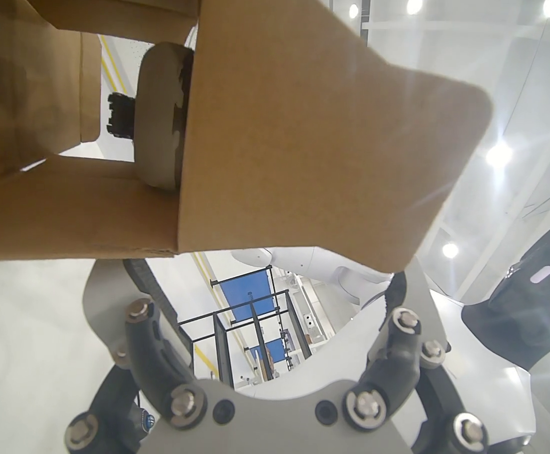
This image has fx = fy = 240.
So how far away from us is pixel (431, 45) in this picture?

3.41 m from the camera.

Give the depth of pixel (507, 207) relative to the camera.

It's roughly 3.39 m from the lens.

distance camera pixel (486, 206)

About 3.52 m.

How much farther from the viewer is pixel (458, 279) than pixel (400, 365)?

Looks like 3.91 m.

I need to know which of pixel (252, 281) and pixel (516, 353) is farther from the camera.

Pixel (252, 281), I'd say.

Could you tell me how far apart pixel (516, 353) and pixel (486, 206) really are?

I get 4.32 m.

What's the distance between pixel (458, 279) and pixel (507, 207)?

Best guess: 1.38 m.

